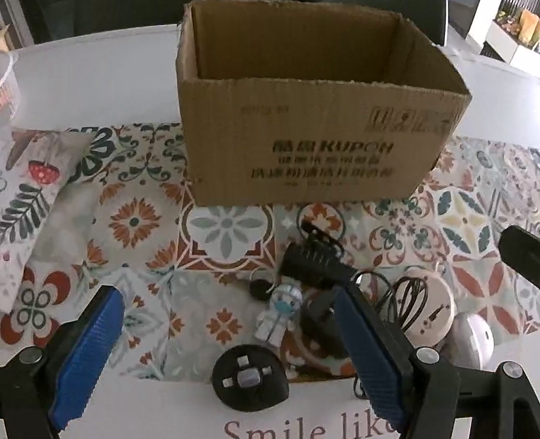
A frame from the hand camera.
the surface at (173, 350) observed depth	25 cm.
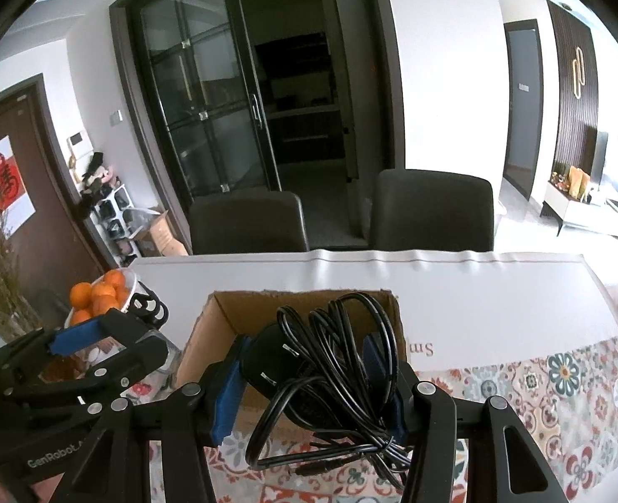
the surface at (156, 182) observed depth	150 cm.
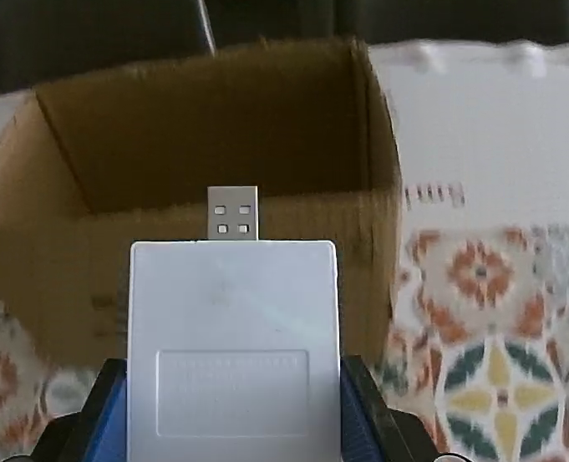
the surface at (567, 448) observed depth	26 cm.
